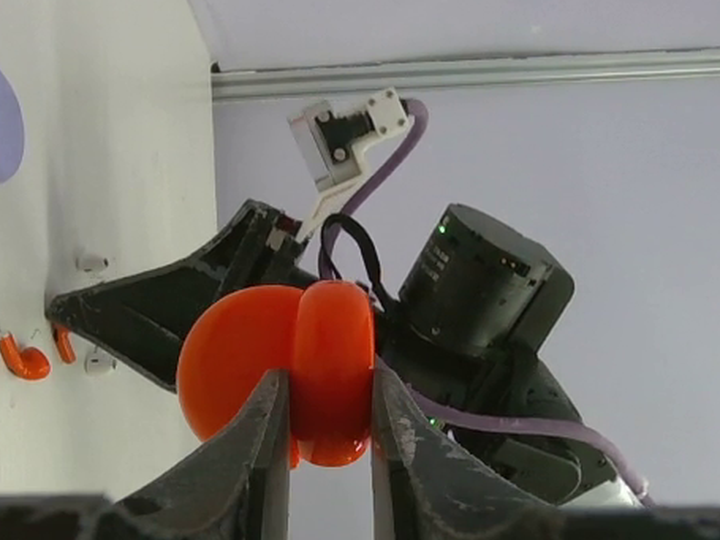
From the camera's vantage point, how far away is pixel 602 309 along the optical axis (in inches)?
34.64

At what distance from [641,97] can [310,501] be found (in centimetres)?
74.8

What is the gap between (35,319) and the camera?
11.49 inches

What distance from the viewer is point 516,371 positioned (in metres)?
0.302

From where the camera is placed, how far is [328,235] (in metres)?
0.303

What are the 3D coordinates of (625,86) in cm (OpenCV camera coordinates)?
(38.8, -26.7, 92.3)

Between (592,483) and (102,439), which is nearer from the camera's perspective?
(592,483)

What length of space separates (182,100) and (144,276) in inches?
16.36

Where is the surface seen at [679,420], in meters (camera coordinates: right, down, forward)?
(0.448, 0.212, 0.865)

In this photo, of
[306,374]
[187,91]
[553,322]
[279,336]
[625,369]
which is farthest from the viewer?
[625,369]

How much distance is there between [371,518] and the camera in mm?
829

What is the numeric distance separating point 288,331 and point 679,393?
0.862 metres

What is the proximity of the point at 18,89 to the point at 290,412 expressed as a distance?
0.243 metres

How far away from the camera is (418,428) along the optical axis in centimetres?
10.3

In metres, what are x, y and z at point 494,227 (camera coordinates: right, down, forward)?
(0.063, -0.020, 0.292)

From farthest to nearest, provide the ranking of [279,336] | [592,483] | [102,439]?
[102,439], [592,483], [279,336]

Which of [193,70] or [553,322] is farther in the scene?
[193,70]

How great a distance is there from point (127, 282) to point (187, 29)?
504mm

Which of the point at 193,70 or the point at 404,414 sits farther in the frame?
the point at 193,70

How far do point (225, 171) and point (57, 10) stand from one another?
1.764ft

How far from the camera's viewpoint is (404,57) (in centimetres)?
89.2

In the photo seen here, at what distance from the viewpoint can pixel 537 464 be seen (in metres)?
0.302

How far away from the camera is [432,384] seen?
0.981ft
